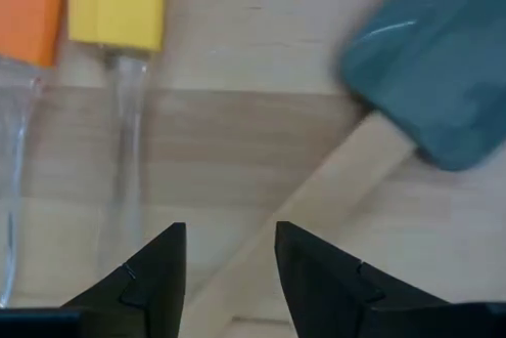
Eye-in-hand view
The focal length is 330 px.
Query: Horizontal and vertical move so the jaws point at the wooden-handled grey spatula located at (433, 87), in centimeters? Round it. Answer in JSON. Use signs: + is left and down.
Result: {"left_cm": -6, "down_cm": -5}
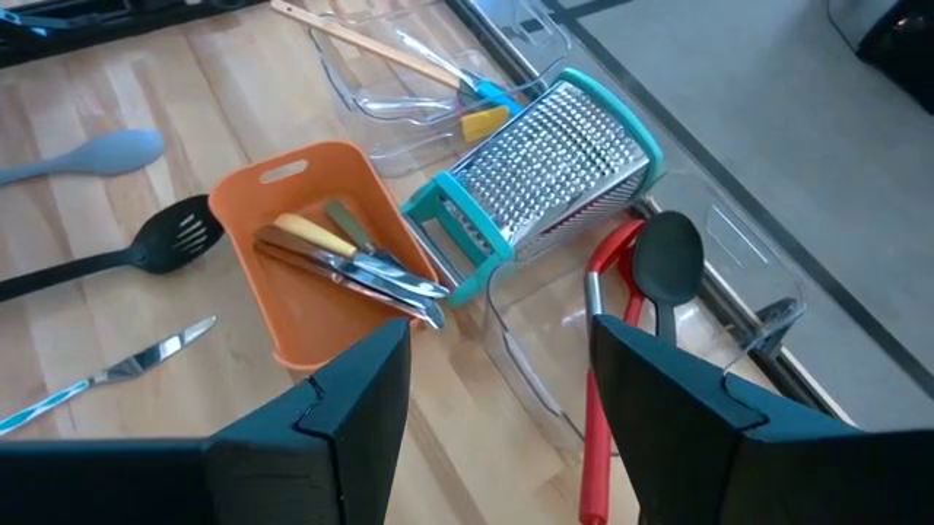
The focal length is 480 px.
Query: Horizontal and vertical move so the jaws point at the red spoon located at (596, 451), in centimeters? Round it. Answer in JSON. Count left and down as positive.
Result: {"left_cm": -7, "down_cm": 17}
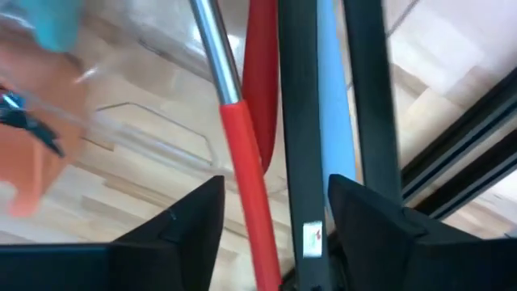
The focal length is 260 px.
Query: Horizontal and vertical move so the jaws point at the black handle located at (295, 121), in centimeters? Round it. Answer in JSON. Positive means left and down.
Result: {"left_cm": -1, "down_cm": -2}
